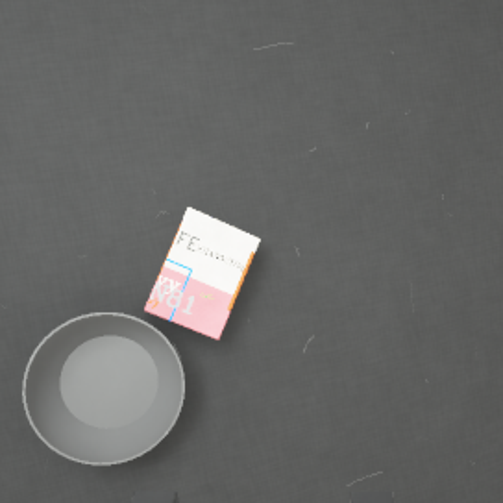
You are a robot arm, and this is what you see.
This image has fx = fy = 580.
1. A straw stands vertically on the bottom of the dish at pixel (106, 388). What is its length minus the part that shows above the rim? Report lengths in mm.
34
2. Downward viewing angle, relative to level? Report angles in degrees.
80
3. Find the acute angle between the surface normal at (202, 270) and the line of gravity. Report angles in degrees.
0
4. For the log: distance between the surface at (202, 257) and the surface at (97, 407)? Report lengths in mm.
147
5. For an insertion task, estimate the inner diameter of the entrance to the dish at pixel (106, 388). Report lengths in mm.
111
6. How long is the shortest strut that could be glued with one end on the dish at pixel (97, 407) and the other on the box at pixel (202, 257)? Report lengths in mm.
8
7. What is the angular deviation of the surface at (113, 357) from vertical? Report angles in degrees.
90
